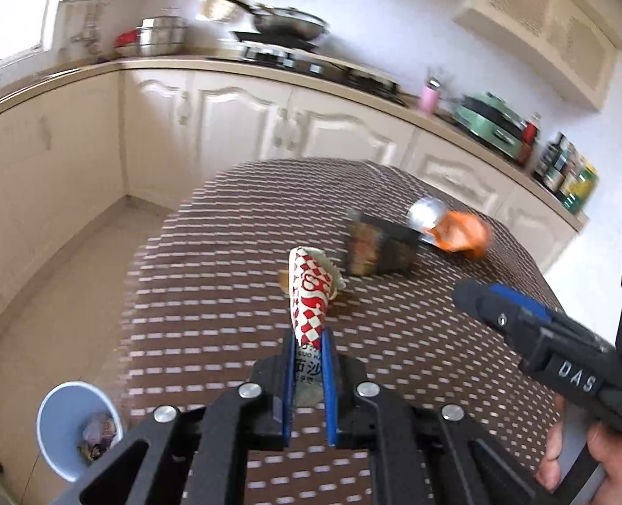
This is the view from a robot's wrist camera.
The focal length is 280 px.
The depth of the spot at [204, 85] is 81 cm.
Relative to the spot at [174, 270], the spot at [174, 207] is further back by 101 cm.
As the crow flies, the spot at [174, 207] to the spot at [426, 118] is 113 cm.
